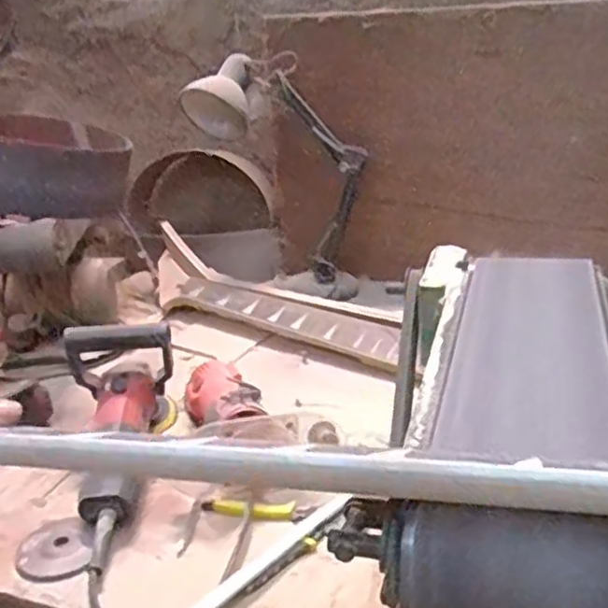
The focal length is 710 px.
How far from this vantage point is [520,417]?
407 mm

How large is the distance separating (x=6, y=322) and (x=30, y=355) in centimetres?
7.5

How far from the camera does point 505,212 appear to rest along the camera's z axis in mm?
1209

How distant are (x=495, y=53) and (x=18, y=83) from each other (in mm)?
1015

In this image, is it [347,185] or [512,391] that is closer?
[512,391]

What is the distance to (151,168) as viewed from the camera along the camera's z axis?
1.486 m

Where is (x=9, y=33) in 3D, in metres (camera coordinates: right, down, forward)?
(-0.627, -0.577, 1.505)

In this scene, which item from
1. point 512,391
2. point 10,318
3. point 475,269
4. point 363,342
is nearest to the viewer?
point 512,391

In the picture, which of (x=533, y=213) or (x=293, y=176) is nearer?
(x=533, y=213)

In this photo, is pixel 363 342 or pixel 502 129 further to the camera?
pixel 502 129

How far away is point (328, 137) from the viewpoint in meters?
1.218

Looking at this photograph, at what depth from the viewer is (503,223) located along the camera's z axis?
1.219 metres

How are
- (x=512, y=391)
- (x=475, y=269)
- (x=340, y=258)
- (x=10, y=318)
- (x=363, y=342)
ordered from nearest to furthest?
(x=512, y=391)
(x=475, y=269)
(x=363, y=342)
(x=10, y=318)
(x=340, y=258)

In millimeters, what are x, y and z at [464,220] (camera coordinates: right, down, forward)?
(281, -146, 1232)

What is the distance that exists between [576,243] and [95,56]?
1.041m

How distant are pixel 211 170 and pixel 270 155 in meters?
0.147

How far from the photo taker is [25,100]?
1531mm

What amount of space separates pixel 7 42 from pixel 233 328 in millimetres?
859

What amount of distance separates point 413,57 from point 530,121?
21.4 cm

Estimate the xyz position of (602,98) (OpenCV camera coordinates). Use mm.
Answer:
(460, -316, 1079)

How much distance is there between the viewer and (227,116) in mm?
1218

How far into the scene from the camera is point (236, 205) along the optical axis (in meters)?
1.446

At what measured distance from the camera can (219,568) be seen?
67.2 cm
